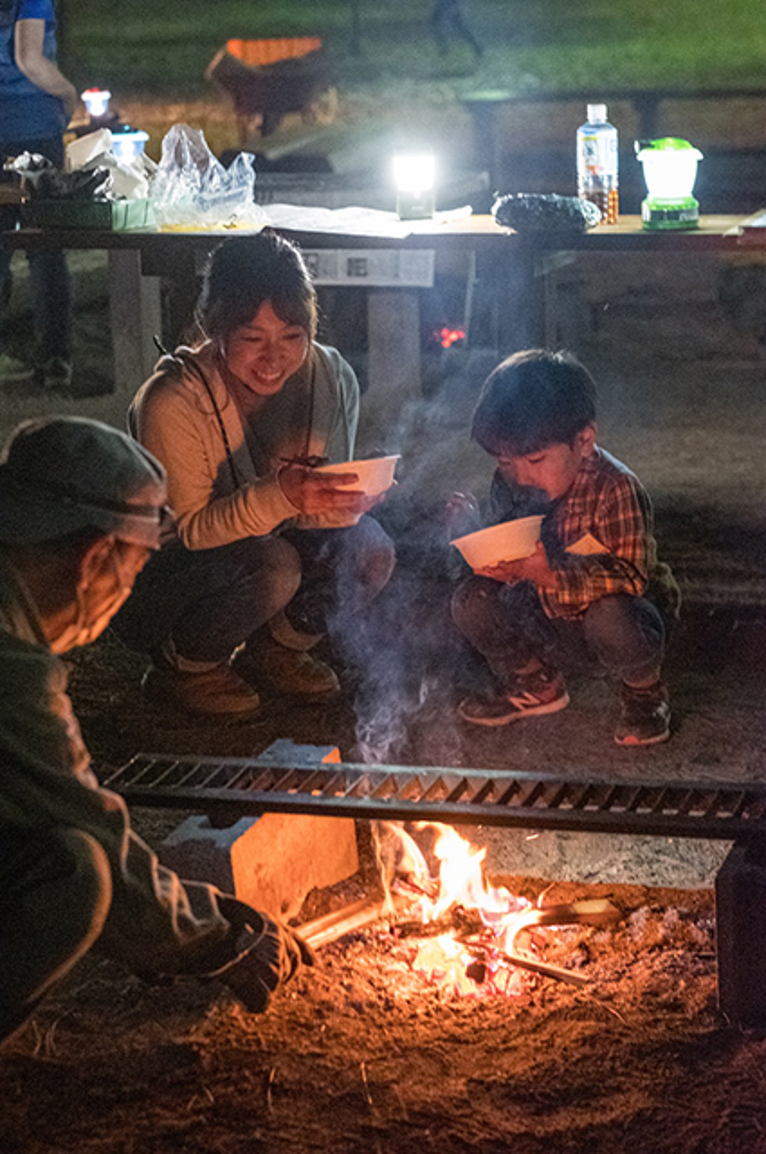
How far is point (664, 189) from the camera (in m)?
5.641
